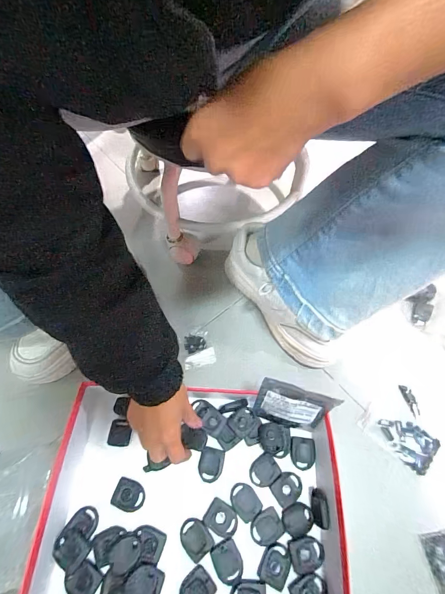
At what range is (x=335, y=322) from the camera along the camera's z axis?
37.5 cm

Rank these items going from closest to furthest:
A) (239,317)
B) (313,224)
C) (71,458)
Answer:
(313,224)
(71,458)
(239,317)

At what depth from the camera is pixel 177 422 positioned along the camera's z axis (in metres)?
0.350

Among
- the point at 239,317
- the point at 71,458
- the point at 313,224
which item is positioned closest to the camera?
the point at 313,224

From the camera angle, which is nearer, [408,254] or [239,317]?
[408,254]

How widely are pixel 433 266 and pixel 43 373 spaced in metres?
0.479

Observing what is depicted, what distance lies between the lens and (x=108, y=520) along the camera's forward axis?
0.373m

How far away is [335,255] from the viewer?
0.334 metres

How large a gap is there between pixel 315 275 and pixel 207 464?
277mm

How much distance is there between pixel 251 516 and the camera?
14.59 inches

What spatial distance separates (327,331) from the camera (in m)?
0.385

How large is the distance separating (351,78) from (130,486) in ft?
1.491

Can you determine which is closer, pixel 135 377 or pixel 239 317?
pixel 135 377

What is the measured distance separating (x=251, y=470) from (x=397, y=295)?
283 mm

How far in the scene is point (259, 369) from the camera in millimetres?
464

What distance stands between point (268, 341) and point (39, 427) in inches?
13.56

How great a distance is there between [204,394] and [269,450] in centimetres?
11.5

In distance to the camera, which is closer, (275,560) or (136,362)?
(136,362)

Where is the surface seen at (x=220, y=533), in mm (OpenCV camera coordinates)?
(-1, 279, 362)

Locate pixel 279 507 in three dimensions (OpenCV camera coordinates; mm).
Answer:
(71, 259, 376)

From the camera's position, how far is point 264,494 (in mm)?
382

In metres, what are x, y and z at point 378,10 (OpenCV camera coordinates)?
(0.080, -0.146, 0.149)

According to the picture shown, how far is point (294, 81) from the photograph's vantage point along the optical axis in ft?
0.541
